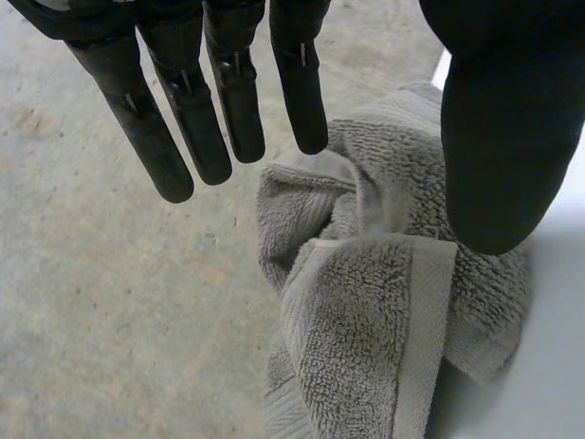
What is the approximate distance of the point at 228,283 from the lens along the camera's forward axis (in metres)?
0.413

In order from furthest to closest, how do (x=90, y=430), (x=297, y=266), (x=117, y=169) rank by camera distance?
1. (x=117, y=169)
2. (x=90, y=430)
3. (x=297, y=266)

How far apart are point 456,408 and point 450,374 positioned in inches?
0.53

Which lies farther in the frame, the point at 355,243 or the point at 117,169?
the point at 117,169

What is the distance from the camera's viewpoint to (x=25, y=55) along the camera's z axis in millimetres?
441

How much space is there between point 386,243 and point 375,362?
5.1 cm

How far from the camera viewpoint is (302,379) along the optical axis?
0.171m

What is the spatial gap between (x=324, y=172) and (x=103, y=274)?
0.926 feet

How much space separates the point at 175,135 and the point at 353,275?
349mm

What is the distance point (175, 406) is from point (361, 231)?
301 millimetres

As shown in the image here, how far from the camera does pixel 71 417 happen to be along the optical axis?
0.360 m

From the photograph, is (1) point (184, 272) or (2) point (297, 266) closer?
(2) point (297, 266)

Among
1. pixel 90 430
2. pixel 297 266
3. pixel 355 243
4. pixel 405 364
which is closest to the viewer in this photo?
pixel 405 364

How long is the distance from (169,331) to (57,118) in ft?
0.908

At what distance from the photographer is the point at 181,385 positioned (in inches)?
15.01

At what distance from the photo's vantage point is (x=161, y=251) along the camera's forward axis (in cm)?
41.0

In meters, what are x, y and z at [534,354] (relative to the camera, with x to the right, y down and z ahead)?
(0.081, 0.045, 0.123)

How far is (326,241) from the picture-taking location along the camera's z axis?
21.3 cm

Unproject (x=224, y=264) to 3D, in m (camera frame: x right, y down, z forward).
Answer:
(-0.077, 0.050, 0.417)

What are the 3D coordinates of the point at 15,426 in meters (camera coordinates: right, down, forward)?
(-0.266, 0.199, 0.352)

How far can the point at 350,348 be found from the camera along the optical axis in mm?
164

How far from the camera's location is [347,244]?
7.14 inches

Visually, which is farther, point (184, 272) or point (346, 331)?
point (184, 272)
